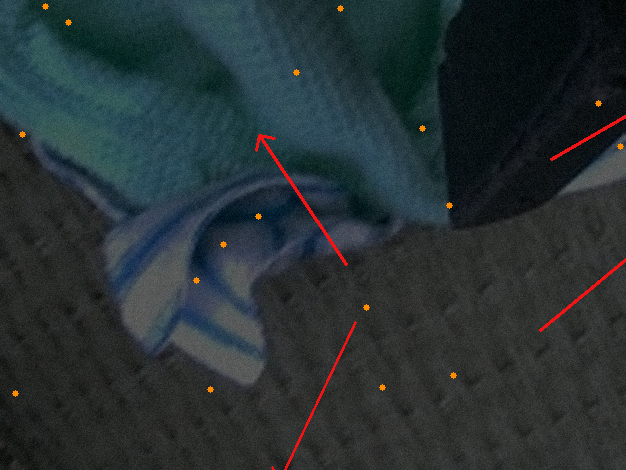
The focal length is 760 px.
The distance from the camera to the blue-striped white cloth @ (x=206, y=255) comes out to 12.9 cm.
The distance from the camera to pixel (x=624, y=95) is 7.1 cm.
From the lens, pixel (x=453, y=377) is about 21.8 cm away.
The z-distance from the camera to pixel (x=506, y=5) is 8.4 cm.
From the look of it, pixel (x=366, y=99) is 13.4 cm from the camera.
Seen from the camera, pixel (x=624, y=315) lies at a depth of 21.6 cm.
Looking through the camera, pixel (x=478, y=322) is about 21.2 cm away.
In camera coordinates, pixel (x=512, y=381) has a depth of 22.2 cm.
